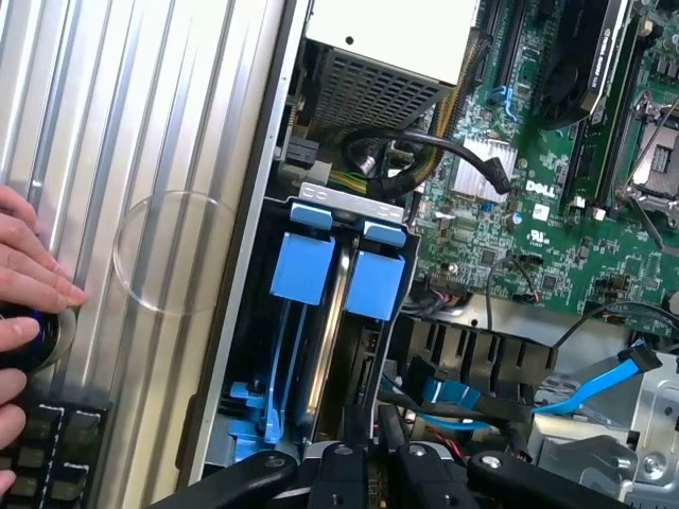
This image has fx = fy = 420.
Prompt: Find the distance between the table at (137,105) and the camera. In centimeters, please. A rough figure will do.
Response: approximately 30 centimeters

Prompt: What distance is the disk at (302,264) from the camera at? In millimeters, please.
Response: approximately 168 millimeters

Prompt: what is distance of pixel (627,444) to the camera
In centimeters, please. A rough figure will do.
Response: approximately 27 centimeters

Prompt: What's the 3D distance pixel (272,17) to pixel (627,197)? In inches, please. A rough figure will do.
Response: approximately 12 inches

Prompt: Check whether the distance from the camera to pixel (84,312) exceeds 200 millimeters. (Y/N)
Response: Y

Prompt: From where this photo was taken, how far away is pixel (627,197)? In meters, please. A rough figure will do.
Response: approximately 0.34 meters

